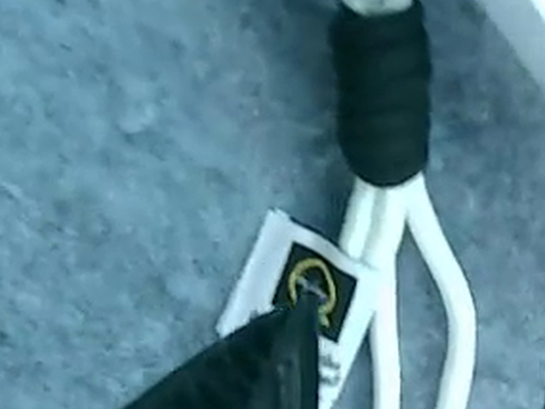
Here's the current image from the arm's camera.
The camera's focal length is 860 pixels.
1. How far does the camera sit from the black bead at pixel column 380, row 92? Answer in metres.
Estimated at 0.152m.
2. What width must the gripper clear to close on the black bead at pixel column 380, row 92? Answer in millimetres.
Approximately 17mm.
